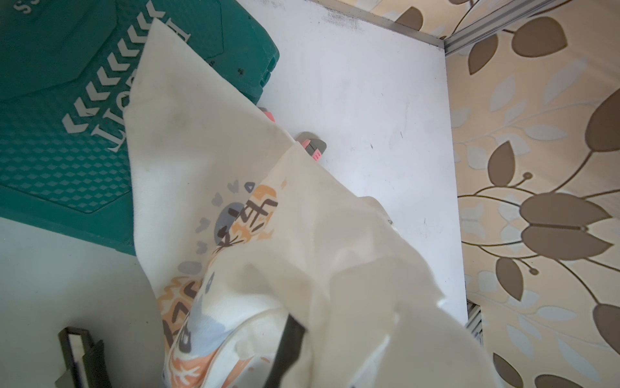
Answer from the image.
Can you tell how far the point at [81, 25] is from the camera?
Options: 15.6 centimeters | 3.8 centimeters | 6.0 centimeters | 9.7 centimeters
15.6 centimeters
Tell me the distance from the viewpoint to the point at [560, 147].
Options: 72.8 centimeters | 110.9 centimeters | 47.8 centimeters | 31.4 centimeters
47.8 centimeters
I want to know how far the point at [474, 195] is from the camera.
Options: 14.3 centimeters | 62.9 centimeters | 30.0 centimeters
62.9 centimeters
How far from the camera would you say the point at [128, 235] is?
Options: 9.1 centimeters | 17.1 centimeters
17.1 centimeters
